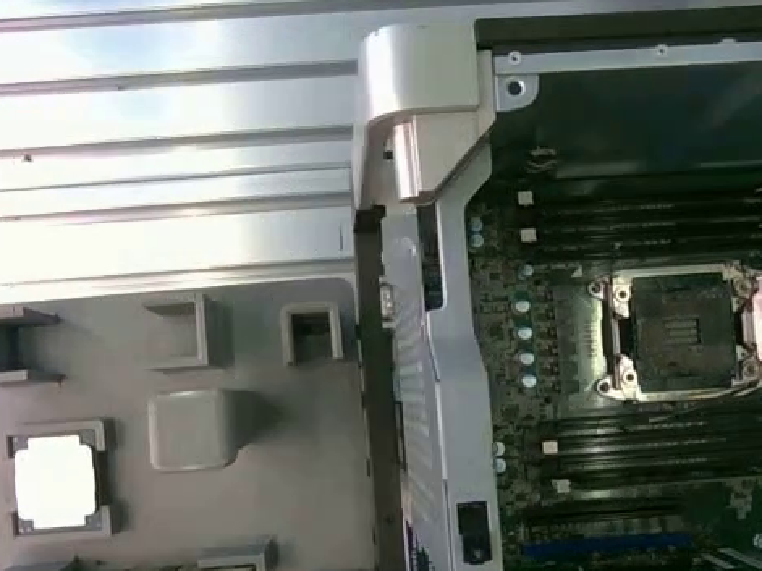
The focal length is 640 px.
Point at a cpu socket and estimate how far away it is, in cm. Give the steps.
Location: (686, 335)
Edge pixels: (679, 267), (690, 396)
Span in the image = sqrt((690 - 679)**2 + (396 - 267)**2) = 129 px
Actual span ~ 7.3 cm
Distance = focal length * actual span / span in the image = 640 * 7.3 / 129 = 36.2 cm
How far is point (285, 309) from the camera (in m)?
0.332
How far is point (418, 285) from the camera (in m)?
0.227
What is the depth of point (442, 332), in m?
0.221
